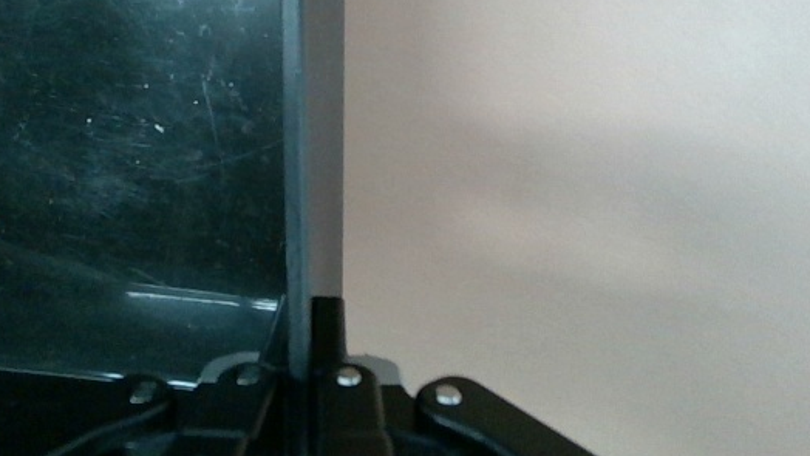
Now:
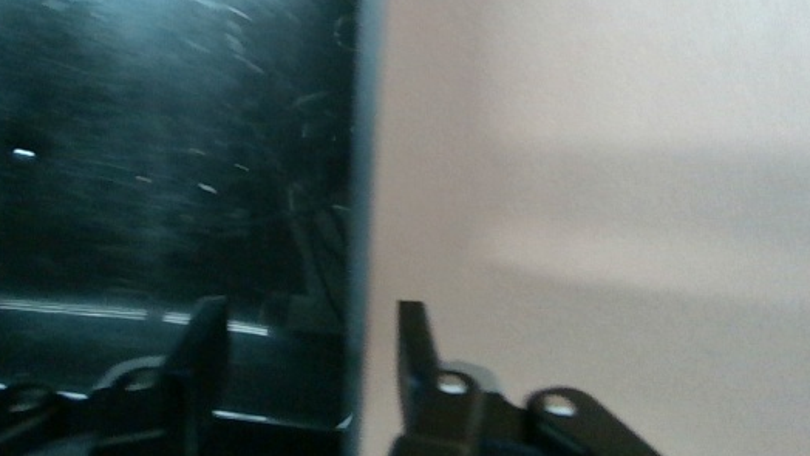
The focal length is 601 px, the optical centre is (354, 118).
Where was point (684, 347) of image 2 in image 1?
[726, 363]
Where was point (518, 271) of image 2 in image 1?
[602, 283]
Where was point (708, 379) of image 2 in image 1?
[740, 391]
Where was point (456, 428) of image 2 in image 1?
on the gripper
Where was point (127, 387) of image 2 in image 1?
on the gripper
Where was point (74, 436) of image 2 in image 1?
on the gripper
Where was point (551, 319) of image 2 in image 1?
[620, 326]
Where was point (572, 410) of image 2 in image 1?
on the gripper
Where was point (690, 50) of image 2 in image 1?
[795, 116]
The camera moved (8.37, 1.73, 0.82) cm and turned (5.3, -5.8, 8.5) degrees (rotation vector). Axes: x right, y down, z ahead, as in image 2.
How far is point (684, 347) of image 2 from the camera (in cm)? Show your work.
Match in image 1: (726, 363)
Lens distortion: small
With the camera's turn undone = (726, 363) rotated by (-5.3, 5.8, -8.5) degrees = (876, 382)
Disparity in x = 876 - 684 = 192 px
Pixels from centre = 876 - 354 = 522 px
Depth = (focal length * move right - pixels from centre * move ahead) / disparity = (601 * 8.37 - 522 * 0.82) / 192 = (5030.37 - 428.04) / 192 = 4602.33 / 192 = 24.0 cm
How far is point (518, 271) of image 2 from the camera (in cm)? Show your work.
Match in image 1: (602, 283)
Lens distortion: small
With the camera's turn undone = (602, 283) rotated by (-5.3, 5.8, -8.5) degrees = (713, 308)
Disparity in x = 713 - 518 = 195 px
Pixels from centre = 713 - 354 = 359 px
Depth = (focal length * move right - pixels from centre * move ahead) / disparity = (601 * 8.37 - 359 * 0.82) / 195 = (5030.37 - 294.38) / 195 = 4735.99 / 195 = 24.3 cm
